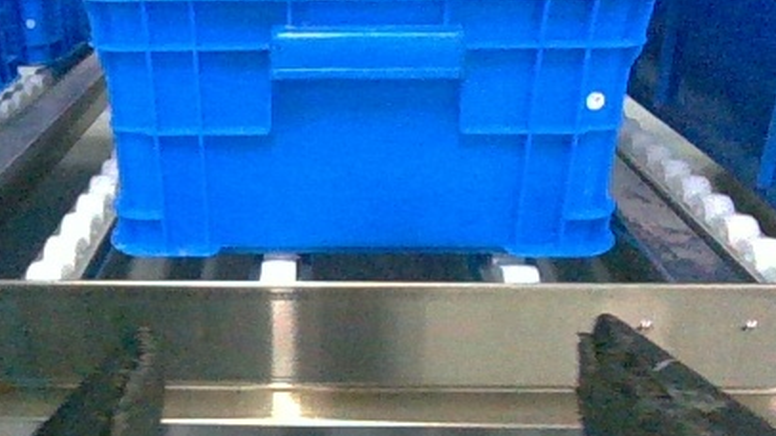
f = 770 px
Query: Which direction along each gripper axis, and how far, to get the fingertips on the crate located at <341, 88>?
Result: right by 14 millimetres, then down by 88 millimetres, then forward by 326 millimetres
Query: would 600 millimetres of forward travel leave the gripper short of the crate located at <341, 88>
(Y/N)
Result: N
